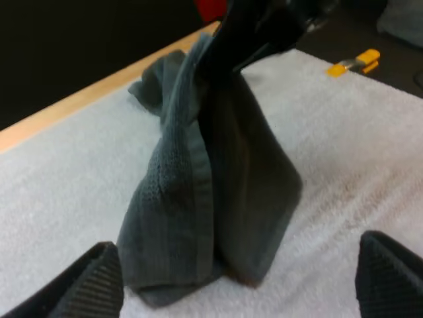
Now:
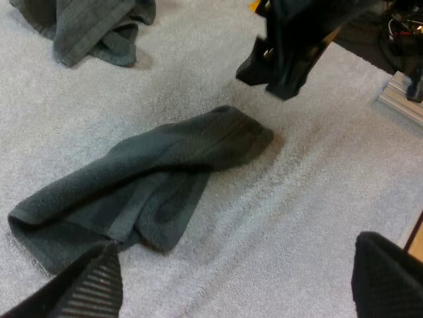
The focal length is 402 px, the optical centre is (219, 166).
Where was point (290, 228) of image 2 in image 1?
hidden
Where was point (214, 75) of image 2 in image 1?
[293, 133]
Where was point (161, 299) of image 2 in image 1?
out of view
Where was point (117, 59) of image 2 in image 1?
hidden
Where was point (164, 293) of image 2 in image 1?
out of view
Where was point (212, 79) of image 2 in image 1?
[291, 137]
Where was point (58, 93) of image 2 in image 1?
hidden
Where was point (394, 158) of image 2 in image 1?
out of view
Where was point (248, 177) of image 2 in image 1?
[325, 220]
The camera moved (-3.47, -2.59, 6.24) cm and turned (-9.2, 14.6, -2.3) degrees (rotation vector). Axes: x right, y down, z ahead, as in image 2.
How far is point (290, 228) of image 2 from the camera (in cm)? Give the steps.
Match in image 1: hidden, so can't triangulate
Estimated depth ≈ 44.0 cm
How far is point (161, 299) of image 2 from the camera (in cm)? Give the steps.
Match in image 1: out of view, so can't triangulate
Estimated depth ≈ 37.3 cm
